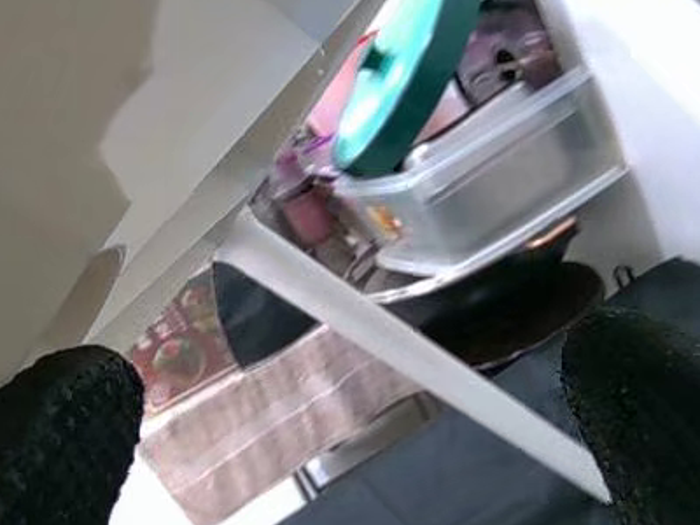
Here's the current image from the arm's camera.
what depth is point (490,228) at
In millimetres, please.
899 mm
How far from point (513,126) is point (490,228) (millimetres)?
124 mm
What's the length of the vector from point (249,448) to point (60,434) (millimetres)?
1131 mm
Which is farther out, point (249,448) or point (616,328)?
point (249,448)
